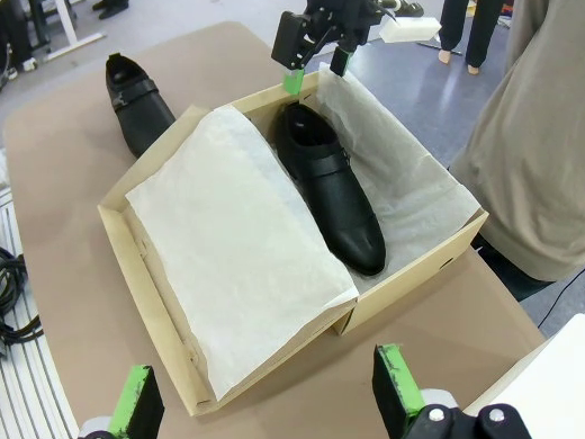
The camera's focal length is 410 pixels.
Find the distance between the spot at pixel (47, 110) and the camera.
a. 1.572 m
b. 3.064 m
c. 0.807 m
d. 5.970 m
c. 0.807 m
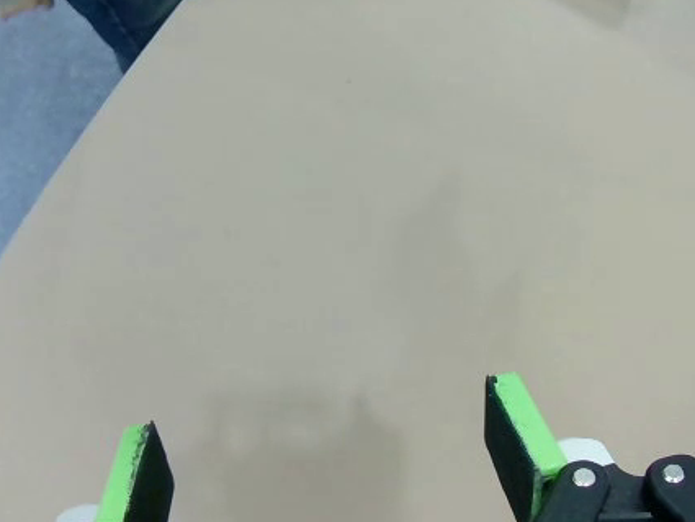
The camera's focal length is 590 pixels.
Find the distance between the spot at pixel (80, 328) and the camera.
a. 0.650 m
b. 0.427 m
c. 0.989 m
b. 0.427 m
